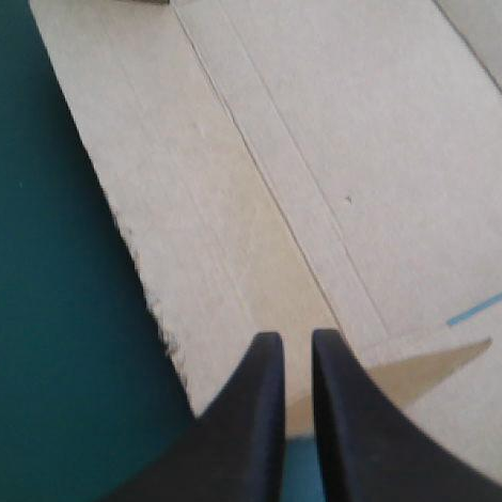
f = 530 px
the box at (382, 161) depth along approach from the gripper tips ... 0.228 m
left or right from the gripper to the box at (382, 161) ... Right
